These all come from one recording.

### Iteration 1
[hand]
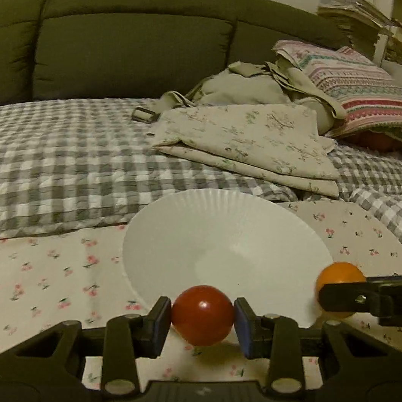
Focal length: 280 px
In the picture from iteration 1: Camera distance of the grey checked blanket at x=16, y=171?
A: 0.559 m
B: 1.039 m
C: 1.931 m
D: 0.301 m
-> D

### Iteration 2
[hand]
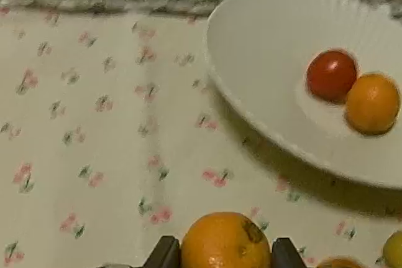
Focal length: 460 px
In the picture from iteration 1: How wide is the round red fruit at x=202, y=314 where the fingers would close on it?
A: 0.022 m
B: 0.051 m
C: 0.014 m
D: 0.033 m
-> D
